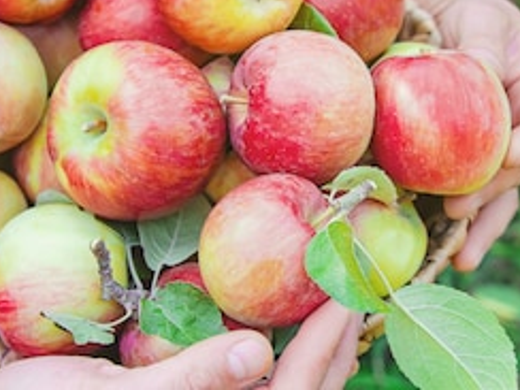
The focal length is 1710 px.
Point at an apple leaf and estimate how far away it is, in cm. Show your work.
Position in the image: (339, 269)
Endpoints: (318, 233), (365, 310)
Apparent size = √((365 - 318)² + (310 - 233)²) = 90 px
Actual size ≈ 3.5 cm
Depth = focal length · actual size / apparent size = 1710 · 3.5 / 90 = 66.5 cm
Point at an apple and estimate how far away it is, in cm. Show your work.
Position in the image: (135, 131)
Endpoints: (103, 45), (165, 214)
Apparent size = √((165 - 103)² + (214 - 45)²) = 180 px
Actual size ≈ 7.7 cm
Depth = focal length · actual size / apparent size = 1710 · 7.7 / 180 = 73.2 cm
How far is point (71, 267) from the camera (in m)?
0.733
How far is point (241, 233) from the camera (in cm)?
70.2
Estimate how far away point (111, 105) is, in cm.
72.9
